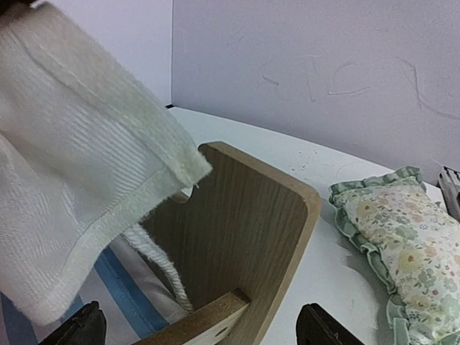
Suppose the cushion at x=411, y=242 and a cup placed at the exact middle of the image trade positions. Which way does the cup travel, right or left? right
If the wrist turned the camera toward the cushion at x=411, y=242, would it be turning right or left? right
